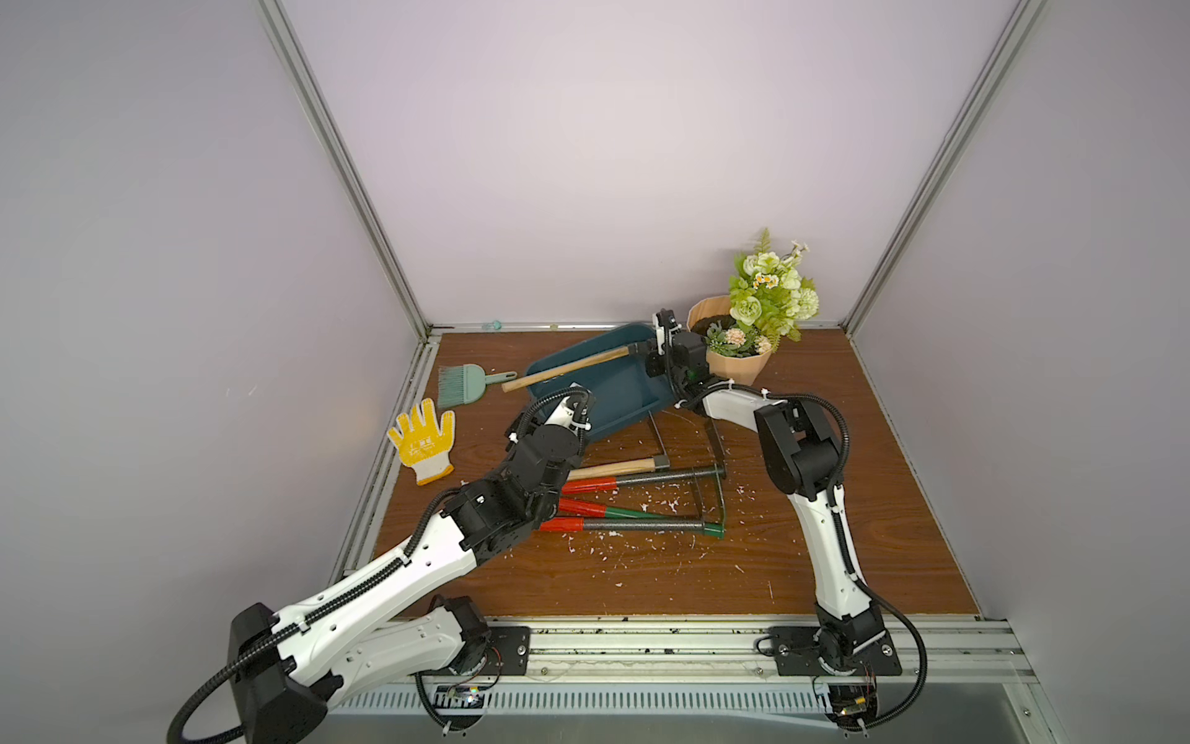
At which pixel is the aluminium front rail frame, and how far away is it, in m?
(566, 653), 0.765 m
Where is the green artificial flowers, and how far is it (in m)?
(770, 303), 0.897 m
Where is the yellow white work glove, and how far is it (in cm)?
(425, 447), 100.4 cm
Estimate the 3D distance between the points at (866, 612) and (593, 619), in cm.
43.7
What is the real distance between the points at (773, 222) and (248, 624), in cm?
109.6
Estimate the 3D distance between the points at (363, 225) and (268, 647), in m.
0.84
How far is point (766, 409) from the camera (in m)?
0.65
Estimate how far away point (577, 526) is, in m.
0.85
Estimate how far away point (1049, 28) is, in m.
0.71
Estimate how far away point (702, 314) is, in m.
1.07
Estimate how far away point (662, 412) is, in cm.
104.4
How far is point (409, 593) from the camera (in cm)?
46.1
